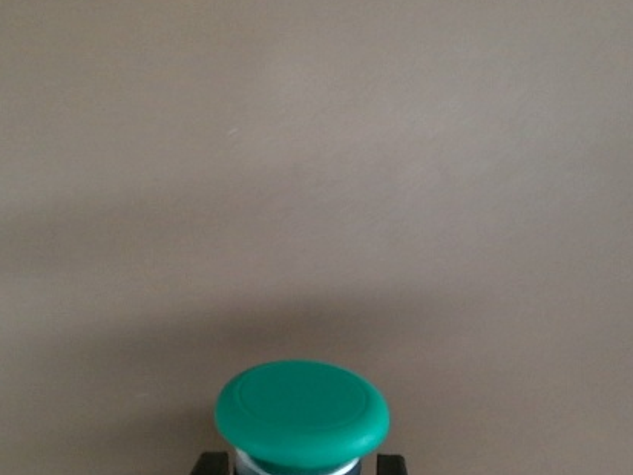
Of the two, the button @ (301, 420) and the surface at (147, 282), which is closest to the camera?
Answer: The nearer one is the button @ (301, 420).
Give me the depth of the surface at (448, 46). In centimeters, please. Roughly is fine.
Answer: I'd estimate 34 cm.
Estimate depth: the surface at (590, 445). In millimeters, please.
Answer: The surface at (590, 445) sits about 339 mm away.
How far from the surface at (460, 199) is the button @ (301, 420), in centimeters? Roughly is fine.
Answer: approx 24 cm
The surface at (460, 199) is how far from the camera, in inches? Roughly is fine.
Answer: That's 13 in.
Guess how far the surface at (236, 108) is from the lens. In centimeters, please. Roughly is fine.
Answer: The surface at (236, 108) sits about 35 cm away.
